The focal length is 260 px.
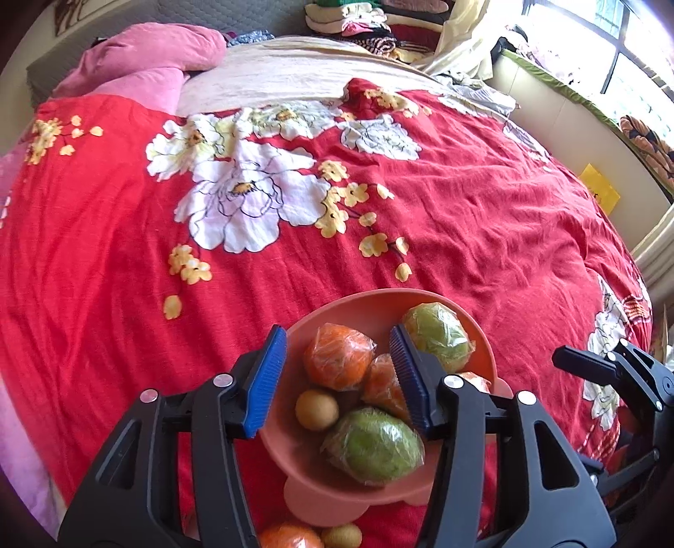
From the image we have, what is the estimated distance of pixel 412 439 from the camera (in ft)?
0.38

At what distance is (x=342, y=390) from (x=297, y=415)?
3.1 cm

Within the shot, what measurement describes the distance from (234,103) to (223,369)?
47.6 cm

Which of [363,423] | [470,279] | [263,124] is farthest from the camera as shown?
[263,124]

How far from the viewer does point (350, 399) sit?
0.14 m

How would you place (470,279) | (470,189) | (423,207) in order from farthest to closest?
(470,189) > (423,207) > (470,279)

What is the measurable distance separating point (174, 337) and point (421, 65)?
5.562ft

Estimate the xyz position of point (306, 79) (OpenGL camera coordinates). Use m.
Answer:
(-0.073, 0.458, -0.498)

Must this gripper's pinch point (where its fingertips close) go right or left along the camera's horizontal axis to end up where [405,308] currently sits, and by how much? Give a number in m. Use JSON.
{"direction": "right", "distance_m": 0.046}

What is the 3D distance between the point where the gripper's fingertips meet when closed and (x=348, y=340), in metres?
0.01

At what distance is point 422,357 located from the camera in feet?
0.29

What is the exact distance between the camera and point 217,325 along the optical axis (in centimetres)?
15.6

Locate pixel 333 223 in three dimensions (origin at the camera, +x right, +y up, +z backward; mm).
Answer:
(-2, 37, -207)

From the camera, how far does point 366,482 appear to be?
0.10 m

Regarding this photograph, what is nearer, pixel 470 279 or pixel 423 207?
pixel 470 279

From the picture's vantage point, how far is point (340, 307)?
16.2 centimetres

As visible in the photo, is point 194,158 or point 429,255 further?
point 194,158

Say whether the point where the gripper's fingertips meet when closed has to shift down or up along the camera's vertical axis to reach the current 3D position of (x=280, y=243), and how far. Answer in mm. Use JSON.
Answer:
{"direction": "up", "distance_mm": 55}

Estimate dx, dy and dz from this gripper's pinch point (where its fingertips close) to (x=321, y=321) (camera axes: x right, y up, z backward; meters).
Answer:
(-0.009, 0.003, -0.028)

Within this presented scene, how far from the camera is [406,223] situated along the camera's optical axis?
8.31 inches

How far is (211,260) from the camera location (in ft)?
0.60

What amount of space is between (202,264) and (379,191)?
16.1 cm

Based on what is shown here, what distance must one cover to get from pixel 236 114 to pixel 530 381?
0.48 m

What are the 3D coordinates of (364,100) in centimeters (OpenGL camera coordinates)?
(4.4, 26.9, -34.9)

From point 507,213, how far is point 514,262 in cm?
7.2

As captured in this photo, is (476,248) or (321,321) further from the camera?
(476,248)

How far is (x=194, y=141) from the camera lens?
27.6 centimetres
